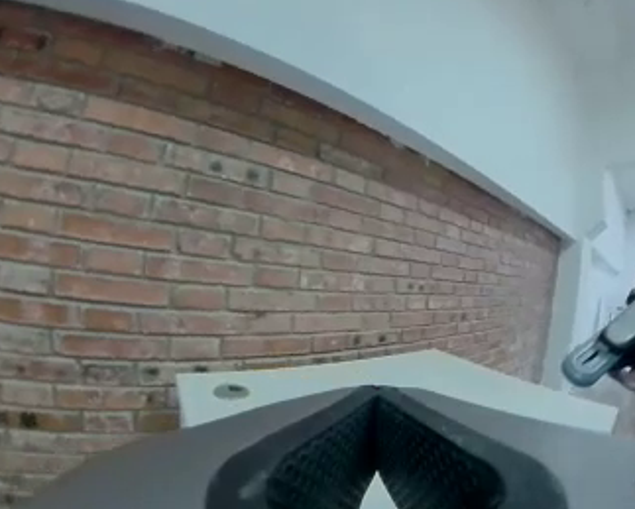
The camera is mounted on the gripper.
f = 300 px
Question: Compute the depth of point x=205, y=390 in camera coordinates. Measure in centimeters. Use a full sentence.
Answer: As far as I can tell, point x=205, y=390 is 49.4 centimetres from the camera.

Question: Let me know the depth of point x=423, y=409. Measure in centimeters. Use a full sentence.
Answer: The camera sees point x=423, y=409 at a depth of 9.0 centimetres.

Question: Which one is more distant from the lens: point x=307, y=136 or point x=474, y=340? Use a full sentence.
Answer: For point x=307, y=136 versus point x=474, y=340, the deeper object is point x=474, y=340.

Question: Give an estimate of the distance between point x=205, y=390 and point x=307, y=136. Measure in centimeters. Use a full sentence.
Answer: From point x=205, y=390 to point x=307, y=136 it is 59.5 centimetres.

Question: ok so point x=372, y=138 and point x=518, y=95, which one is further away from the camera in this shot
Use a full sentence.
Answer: In this photo, of point x=372, y=138 and point x=518, y=95, the more distant one is point x=518, y=95.

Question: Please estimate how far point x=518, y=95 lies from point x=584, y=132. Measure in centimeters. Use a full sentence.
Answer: The distance of point x=518, y=95 from point x=584, y=132 is about 126.1 centimetres.

